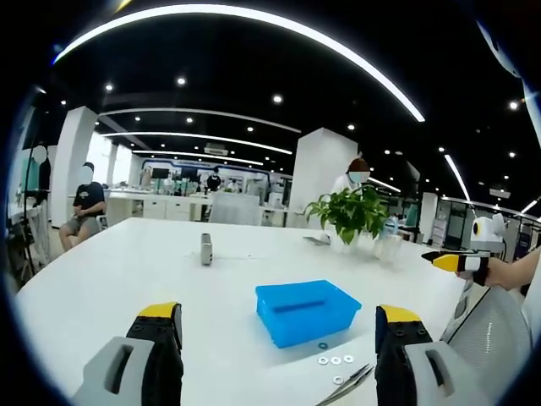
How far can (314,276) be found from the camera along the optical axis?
1.728 feet

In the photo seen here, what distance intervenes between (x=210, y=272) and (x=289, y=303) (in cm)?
23.4

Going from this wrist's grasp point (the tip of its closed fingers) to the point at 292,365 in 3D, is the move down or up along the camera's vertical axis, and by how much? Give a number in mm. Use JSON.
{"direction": "down", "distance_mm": 148}

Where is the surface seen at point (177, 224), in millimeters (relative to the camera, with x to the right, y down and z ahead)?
(-589, 30, 902)

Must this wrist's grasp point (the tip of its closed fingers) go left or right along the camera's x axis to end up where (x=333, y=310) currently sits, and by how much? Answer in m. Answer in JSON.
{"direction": "right", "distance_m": 0.109}

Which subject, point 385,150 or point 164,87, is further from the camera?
point 385,150

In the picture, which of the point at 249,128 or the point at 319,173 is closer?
the point at 319,173

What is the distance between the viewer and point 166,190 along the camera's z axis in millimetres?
4344

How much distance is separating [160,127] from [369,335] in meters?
5.157

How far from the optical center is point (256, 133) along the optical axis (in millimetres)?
4096

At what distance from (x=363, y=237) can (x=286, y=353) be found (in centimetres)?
130.8

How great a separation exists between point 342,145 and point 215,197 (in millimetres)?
2538

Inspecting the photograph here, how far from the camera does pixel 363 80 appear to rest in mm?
1657

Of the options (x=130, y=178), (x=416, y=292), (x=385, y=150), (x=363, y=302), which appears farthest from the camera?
(x=130, y=178)

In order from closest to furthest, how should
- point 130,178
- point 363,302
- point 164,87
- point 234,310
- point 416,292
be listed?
point 234,310 → point 363,302 → point 416,292 → point 164,87 → point 130,178

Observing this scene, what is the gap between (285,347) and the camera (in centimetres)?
22.8

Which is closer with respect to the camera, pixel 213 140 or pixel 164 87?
pixel 164 87

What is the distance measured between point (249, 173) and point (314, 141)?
2487 mm

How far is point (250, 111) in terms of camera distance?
2951mm

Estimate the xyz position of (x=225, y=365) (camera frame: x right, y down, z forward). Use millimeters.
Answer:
(-75, 197, 172)

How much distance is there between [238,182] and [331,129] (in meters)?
2.984

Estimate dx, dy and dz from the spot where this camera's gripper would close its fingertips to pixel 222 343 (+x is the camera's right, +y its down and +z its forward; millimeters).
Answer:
(-92, 131, 98)

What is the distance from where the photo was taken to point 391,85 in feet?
4.254

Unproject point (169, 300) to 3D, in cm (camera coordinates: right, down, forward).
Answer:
(-22.2, 16.2, 27.9)

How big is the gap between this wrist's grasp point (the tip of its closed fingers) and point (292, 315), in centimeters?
23.8

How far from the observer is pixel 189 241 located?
26.02 inches

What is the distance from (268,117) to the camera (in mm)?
3148
